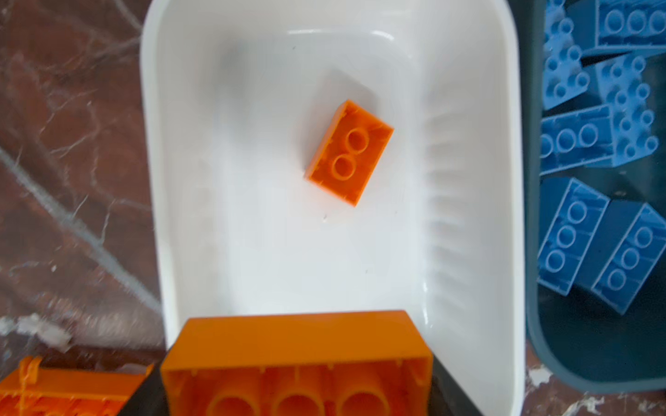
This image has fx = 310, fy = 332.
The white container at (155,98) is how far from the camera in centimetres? 11.3
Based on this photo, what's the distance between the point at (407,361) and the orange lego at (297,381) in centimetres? 2.5
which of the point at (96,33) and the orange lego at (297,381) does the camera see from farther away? point at (96,33)
